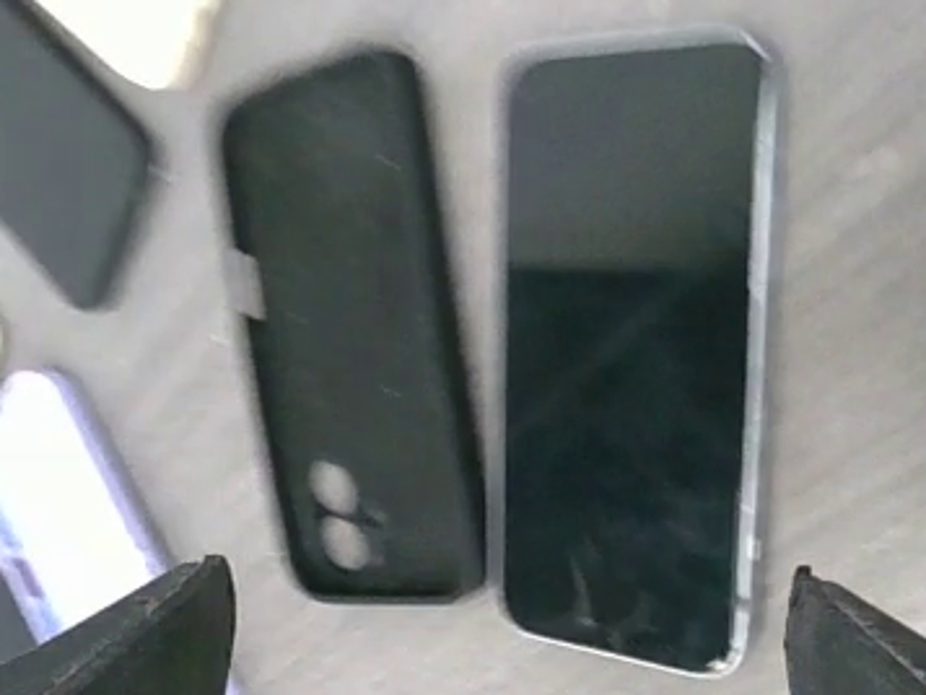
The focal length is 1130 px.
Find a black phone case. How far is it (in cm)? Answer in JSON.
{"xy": [346, 304], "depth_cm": 32.5}
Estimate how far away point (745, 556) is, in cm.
26.2
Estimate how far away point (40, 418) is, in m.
0.422
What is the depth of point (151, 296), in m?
0.377
